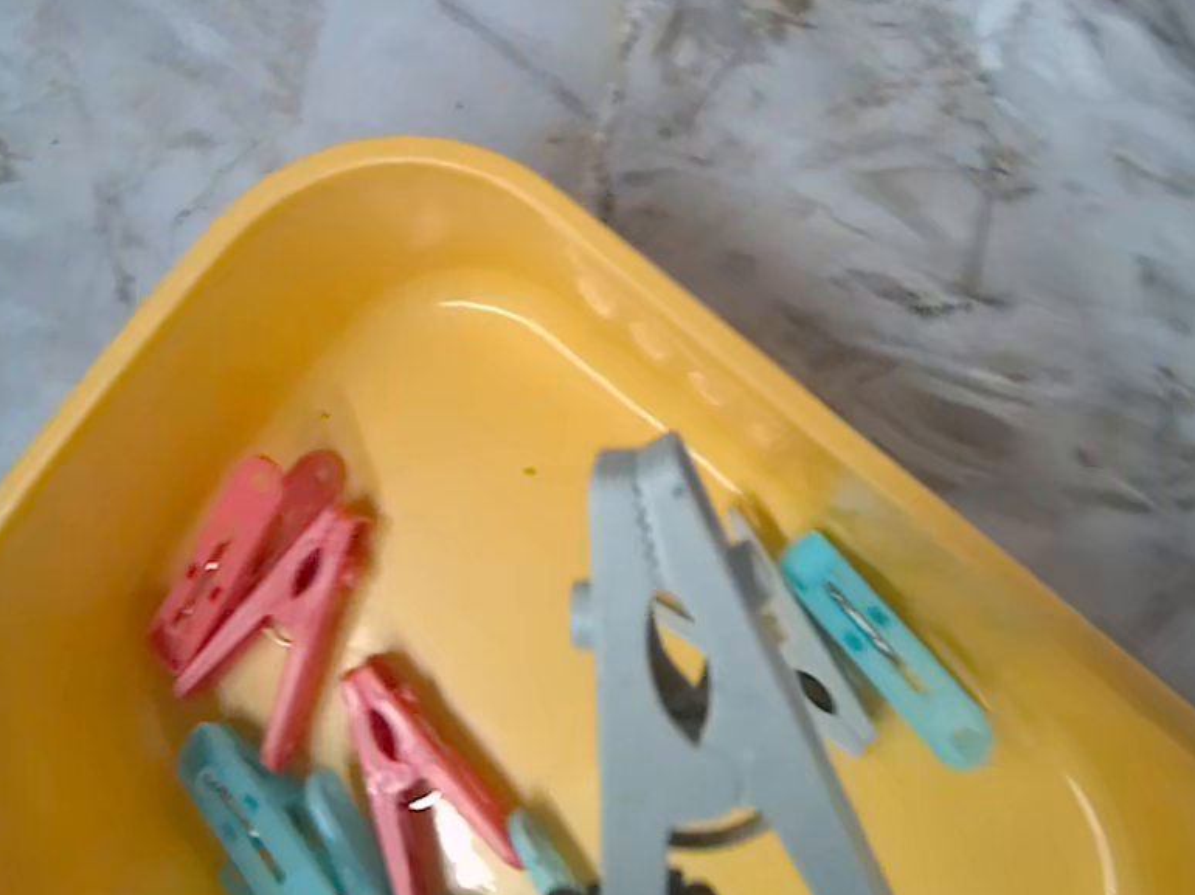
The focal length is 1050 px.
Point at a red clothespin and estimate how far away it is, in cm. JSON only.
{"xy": [402, 757], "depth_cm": 23.3}
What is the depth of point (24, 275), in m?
0.27
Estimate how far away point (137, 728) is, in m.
0.24
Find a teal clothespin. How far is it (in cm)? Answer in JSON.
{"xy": [848, 608], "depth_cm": 22.7}
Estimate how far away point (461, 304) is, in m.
0.26
